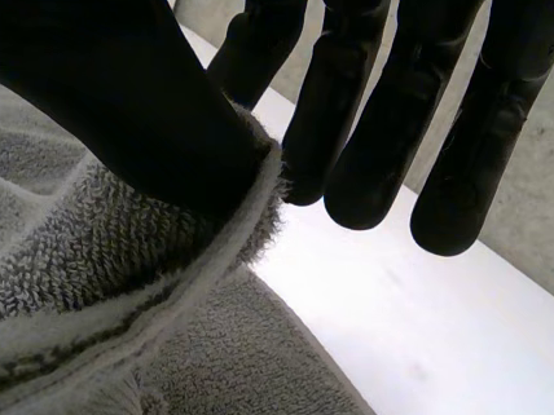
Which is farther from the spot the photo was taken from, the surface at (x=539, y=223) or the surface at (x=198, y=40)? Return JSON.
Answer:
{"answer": "surface at (x=198, y=40)"}
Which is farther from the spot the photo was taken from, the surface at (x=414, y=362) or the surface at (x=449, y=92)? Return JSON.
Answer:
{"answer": "surface at (x=449, y=92)"}
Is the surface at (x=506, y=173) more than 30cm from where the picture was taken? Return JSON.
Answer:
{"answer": true}
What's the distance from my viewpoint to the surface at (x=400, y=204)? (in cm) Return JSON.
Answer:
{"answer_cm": 64.8}
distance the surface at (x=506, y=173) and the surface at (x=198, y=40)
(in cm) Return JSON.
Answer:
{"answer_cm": 56.7}
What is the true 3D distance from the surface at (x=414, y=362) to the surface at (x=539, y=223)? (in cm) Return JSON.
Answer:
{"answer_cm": 33.1}
